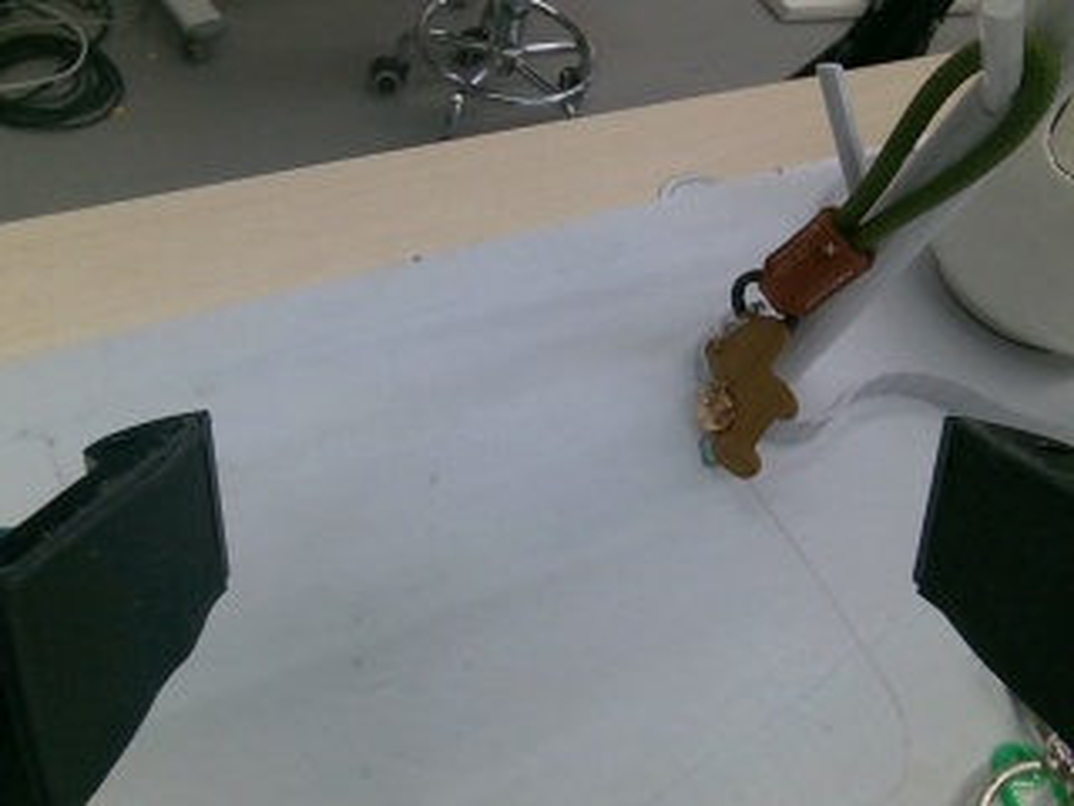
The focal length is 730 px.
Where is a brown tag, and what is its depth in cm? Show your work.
Location: (813, 263)
Endpoints: (773, 300), (845, 239)
Size in the image = √((845 − 773)² + (300 − 239)²) = 94 px
Actual size ≈ 3.1 cm
Distance from the camera = focal length × actual size ÷ size in the image = 730 × 3.1 ÷ 94 = 24.1 cm
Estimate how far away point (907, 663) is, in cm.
24.2
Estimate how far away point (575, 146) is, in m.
0.379
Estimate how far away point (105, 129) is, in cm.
117.8
